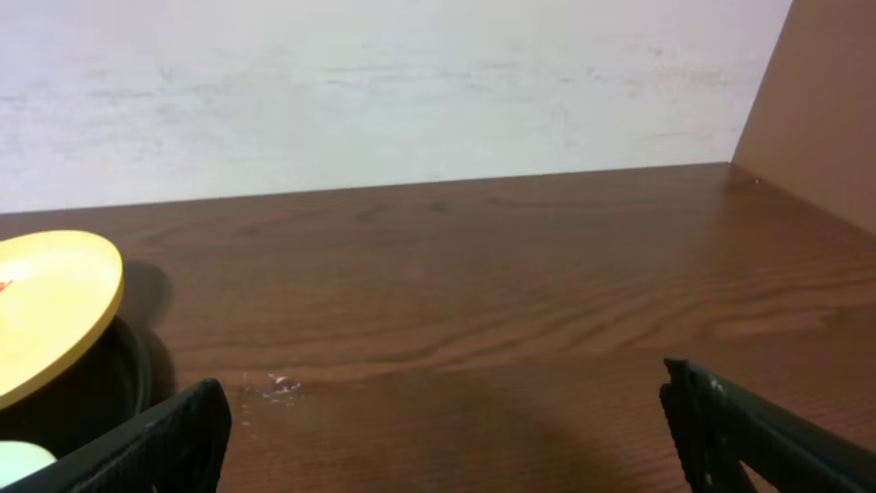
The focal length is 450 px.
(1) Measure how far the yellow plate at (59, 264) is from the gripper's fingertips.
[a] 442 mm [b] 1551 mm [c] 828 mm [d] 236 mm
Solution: [a]
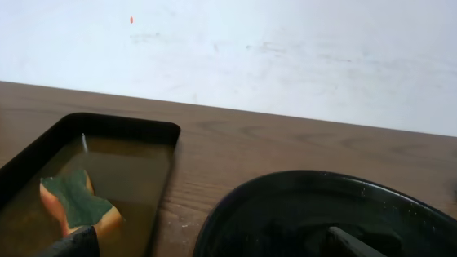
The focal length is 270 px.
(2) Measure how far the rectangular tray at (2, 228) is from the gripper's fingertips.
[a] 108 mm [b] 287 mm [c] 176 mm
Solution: [b]
